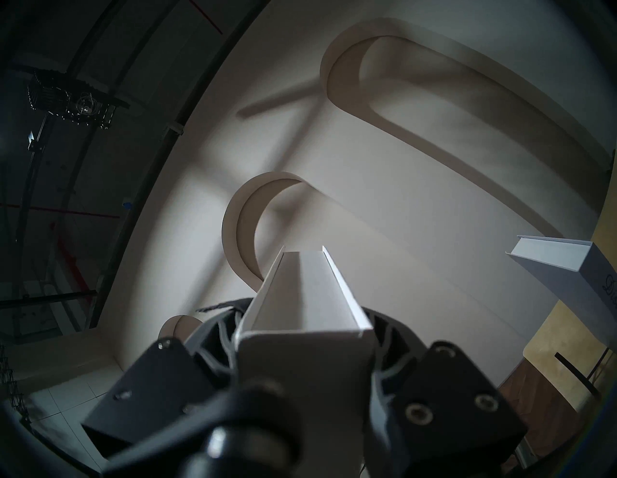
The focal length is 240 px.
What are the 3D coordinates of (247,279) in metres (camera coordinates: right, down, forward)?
(-0.408, 0.291, 1.648)

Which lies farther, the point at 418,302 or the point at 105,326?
the point at 105,326

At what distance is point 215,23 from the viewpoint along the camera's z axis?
9.654ft

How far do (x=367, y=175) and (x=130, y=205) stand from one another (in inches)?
80.39

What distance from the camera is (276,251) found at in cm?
173.9

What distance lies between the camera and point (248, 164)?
1.619 meters

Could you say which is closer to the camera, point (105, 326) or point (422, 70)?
point (422, 70)

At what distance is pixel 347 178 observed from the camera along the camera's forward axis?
1.389m

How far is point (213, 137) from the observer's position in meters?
1.728

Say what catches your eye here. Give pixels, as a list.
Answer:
- pale grey-lavender book (567,267)
- black wire rack (574,370)

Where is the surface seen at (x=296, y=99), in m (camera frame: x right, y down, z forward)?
(-0.060, -0.934, 1.510)

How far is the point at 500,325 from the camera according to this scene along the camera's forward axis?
122.4 centimetres

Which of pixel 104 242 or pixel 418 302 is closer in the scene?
pixel 418 302

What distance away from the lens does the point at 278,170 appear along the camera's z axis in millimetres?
1540

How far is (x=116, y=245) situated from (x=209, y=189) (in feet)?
3.949

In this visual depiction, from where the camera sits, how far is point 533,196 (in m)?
1.190

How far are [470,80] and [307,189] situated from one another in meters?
1.333

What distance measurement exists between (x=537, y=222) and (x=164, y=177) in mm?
2730
